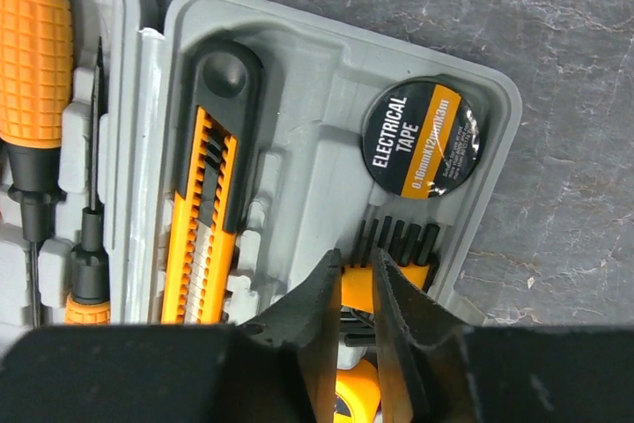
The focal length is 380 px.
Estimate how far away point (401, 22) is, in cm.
13.9
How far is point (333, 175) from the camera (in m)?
0.142
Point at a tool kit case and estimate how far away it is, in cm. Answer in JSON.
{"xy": [259, 88], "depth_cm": 13.2}
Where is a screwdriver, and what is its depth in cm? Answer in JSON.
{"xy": [31, 48], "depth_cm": 12.4}
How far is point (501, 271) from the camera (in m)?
0.175
